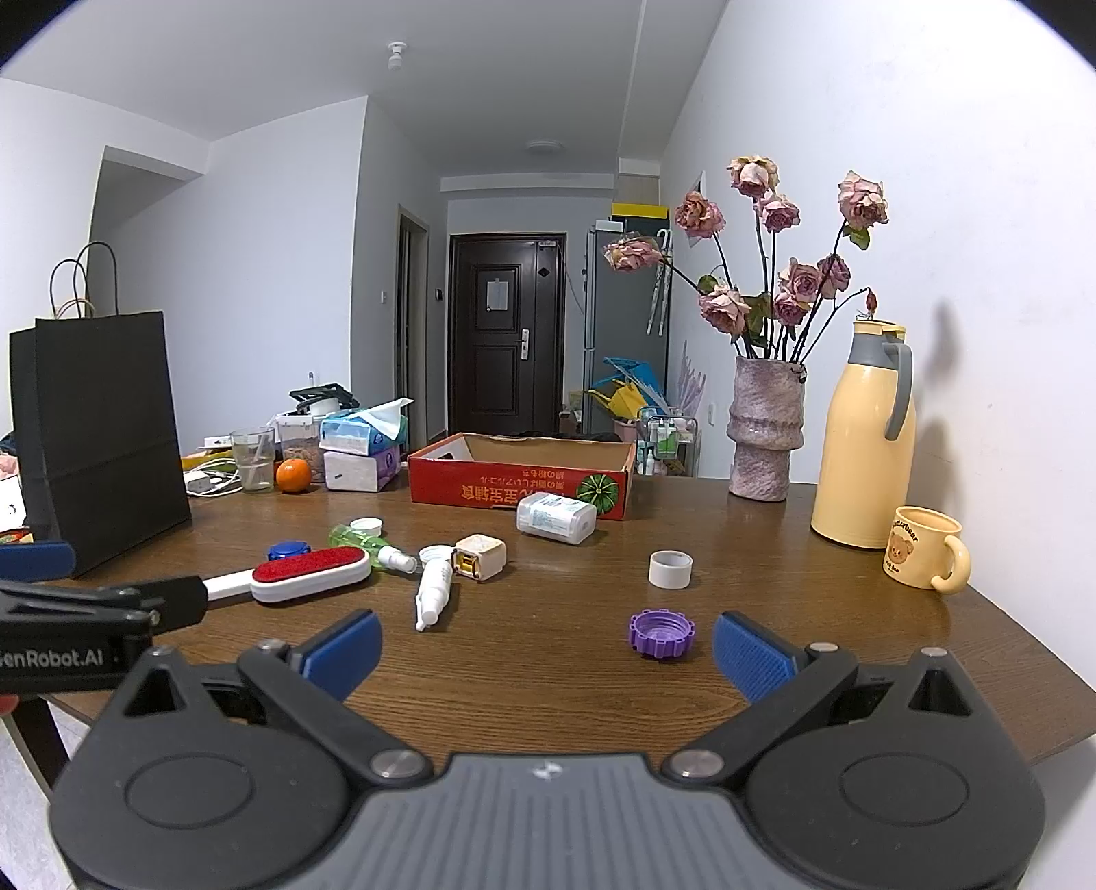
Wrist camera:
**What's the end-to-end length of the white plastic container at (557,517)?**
3.9 in

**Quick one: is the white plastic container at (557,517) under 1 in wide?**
no

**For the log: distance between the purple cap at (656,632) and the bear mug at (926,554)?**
14.5 in

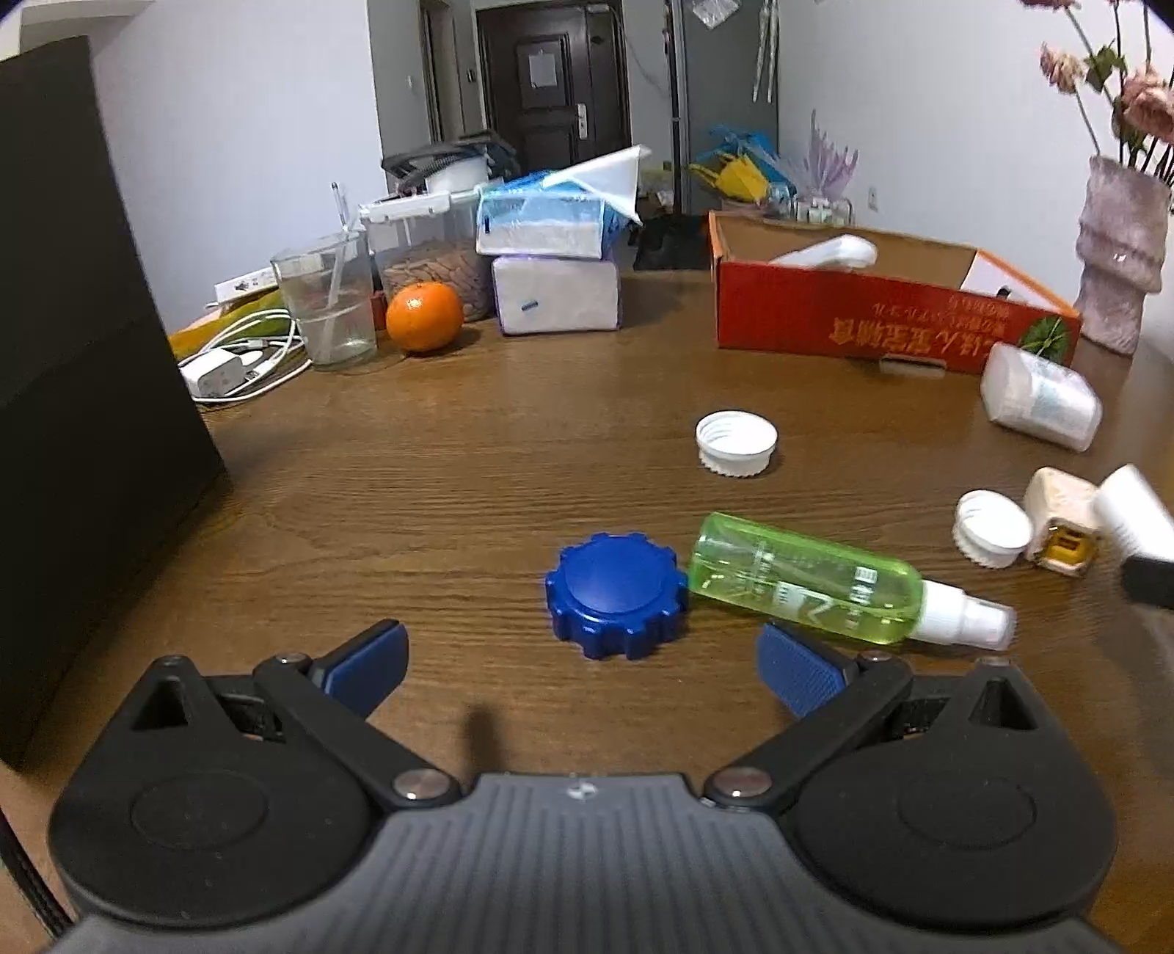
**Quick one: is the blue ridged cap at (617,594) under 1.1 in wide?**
no

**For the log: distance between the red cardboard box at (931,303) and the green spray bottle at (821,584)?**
11.4 in

